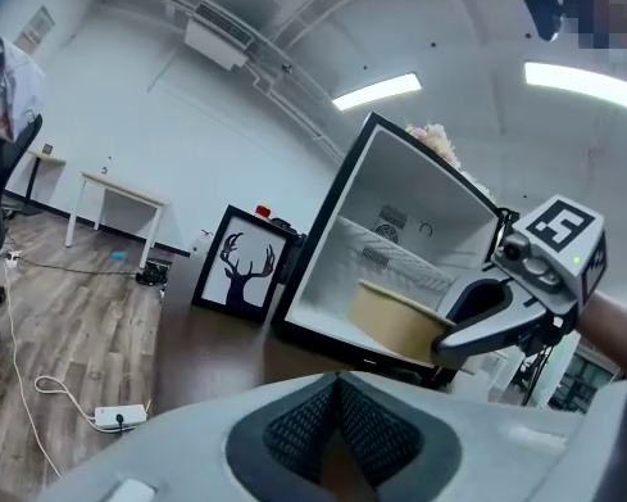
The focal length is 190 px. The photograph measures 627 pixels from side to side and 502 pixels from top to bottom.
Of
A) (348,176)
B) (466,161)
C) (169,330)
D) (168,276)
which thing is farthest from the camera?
(466,161)

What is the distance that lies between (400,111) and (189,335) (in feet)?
13.356

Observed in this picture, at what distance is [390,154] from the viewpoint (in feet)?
1.304

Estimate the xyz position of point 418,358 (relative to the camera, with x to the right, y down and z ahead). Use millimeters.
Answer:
(92, 95, 140)

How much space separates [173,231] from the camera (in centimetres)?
265.1

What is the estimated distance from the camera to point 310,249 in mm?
343

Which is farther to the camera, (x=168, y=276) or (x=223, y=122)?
(x=223, y=122)

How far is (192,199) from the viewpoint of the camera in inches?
106.98

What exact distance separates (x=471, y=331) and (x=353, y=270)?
17.29 inches

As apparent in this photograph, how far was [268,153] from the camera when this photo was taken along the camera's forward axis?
10.369ft

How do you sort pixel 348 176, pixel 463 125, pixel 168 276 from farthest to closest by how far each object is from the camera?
1. pixel 463 125
2. pixel 168 276
3. pixel 348 176

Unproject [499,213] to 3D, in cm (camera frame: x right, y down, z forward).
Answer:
(46.5, -11.2, 36.5)

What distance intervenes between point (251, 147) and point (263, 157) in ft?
0.820

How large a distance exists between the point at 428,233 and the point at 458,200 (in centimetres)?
18.4

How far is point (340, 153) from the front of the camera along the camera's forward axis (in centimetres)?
346.0

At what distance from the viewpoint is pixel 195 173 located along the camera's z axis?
8.714 ft

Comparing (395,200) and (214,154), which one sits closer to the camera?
(395,200)

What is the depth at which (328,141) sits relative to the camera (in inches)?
129.81

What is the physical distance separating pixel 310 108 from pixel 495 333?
390.2cm

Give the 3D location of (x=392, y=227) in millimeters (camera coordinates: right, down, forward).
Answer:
(241, -75, 564)

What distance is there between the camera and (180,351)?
211 mm

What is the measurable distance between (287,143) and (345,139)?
1.085m

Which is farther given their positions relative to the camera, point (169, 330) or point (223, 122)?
point (223, 122)
